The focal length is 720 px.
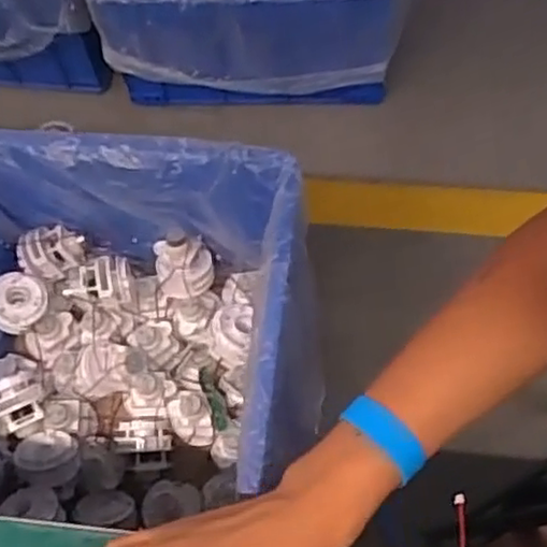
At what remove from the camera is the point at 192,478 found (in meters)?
0.871

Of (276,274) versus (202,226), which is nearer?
(276,274)

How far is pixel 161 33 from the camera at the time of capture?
4.419ft

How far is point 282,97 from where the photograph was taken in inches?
57.32

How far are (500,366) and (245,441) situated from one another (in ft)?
0.925

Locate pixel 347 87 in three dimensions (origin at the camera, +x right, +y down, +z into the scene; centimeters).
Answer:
(14.5, -36.1, 143.3)

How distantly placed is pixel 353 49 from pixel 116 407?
0.801 m

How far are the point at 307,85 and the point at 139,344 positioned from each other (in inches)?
28.63

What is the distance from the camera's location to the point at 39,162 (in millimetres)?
796

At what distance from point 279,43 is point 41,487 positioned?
2.947ft

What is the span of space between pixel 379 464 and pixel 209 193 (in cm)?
47.4

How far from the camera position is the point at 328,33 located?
4.287ft

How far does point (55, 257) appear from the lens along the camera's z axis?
0.912 meters

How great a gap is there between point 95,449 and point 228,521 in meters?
0.502

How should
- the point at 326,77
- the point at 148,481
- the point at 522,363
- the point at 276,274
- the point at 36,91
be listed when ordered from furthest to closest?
the point at 36,91, the point at 326,77, the point at 148,481, the point at 276,274, the point at 522,363

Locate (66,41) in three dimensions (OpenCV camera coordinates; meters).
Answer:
(-0.416, -0.461, 1.470)

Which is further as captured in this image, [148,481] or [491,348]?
[148,481]

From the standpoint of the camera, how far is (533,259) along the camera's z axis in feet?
1.336

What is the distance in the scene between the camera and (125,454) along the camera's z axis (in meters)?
0.847

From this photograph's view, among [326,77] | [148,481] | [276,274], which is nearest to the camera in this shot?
[276,274]

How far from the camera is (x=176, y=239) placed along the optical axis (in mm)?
885

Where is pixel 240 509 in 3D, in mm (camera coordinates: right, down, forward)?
(-19, 134, 395)

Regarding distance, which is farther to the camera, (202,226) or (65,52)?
(65,52)
